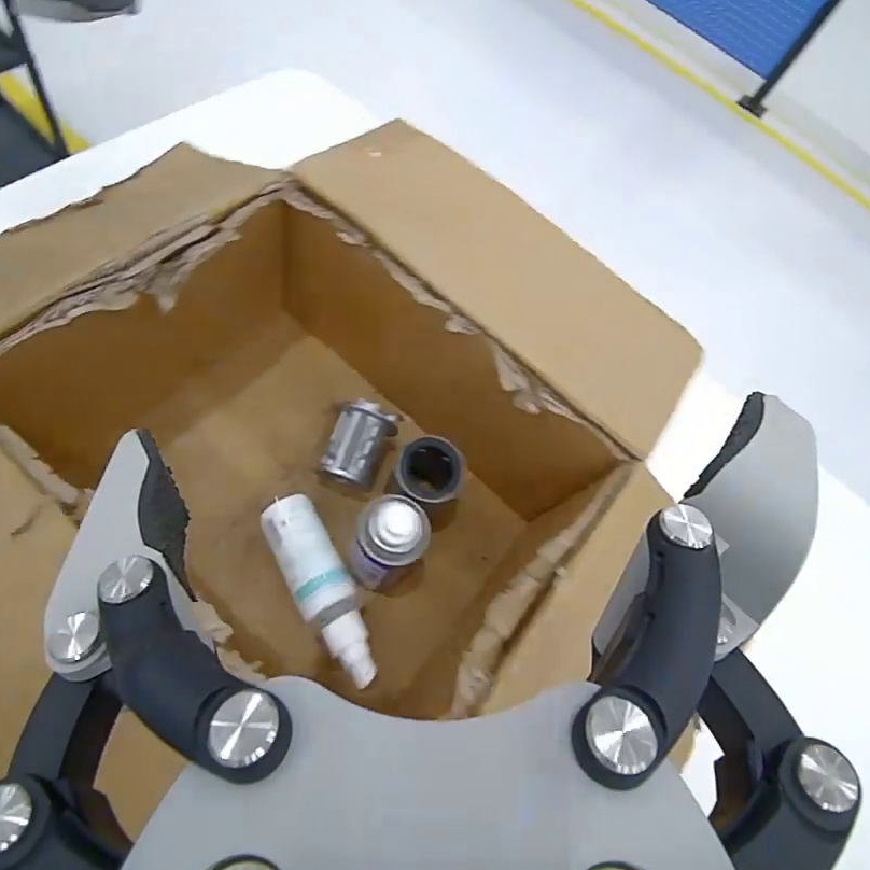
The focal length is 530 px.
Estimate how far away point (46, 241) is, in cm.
30.4
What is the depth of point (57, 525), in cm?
22.7
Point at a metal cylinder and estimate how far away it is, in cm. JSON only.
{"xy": [355, 443], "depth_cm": 39.5}
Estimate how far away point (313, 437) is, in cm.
43.7
